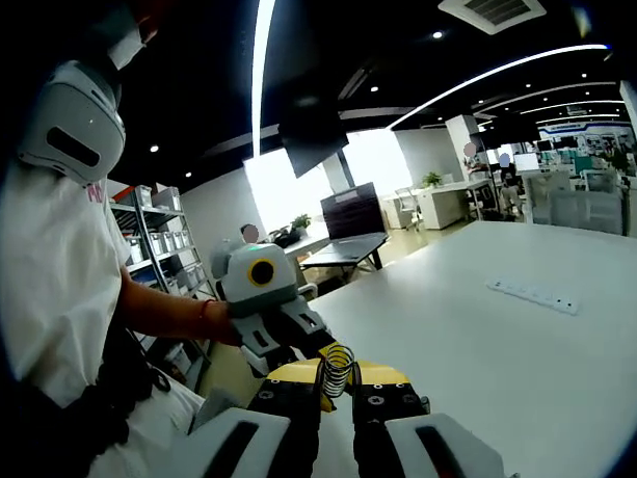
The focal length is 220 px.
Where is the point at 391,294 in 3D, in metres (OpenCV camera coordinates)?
(0.223, 0.170, 0.637)

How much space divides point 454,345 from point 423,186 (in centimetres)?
459.4

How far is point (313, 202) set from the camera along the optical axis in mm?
4225

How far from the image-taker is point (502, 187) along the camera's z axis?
2999mm

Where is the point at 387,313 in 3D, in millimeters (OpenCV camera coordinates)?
(183, 198, 547)

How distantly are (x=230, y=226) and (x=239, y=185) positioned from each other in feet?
2.55

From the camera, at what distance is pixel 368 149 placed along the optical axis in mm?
4558

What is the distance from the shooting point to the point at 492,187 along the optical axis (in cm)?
303.5

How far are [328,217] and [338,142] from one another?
1.357 ft

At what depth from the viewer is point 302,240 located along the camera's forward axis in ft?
8.51

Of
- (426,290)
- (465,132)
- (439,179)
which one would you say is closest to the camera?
(426,290)

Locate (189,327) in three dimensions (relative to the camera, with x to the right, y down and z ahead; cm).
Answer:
(-18.4, 12.0, 25.4)

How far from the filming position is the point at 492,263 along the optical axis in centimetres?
55.2

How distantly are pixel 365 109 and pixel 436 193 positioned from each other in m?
2.14

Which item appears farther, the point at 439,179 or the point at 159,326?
the point at 439,179

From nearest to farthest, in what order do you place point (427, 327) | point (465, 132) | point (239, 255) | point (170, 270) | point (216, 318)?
1. point (239, 255)
2. point (216, 318)
3. point (427, 327)
4. point (170, 270)
5. point (465, 132)

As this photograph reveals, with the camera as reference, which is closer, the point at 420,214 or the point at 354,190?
the point at 354,190

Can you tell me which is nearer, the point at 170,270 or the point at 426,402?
the point at 426,402

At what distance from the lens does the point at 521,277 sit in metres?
0.41

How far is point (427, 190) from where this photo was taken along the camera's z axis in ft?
11.82

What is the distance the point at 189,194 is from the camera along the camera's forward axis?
3.68 metres

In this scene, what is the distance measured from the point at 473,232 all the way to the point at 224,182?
4.02 meters

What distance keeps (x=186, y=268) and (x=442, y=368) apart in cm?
304.4
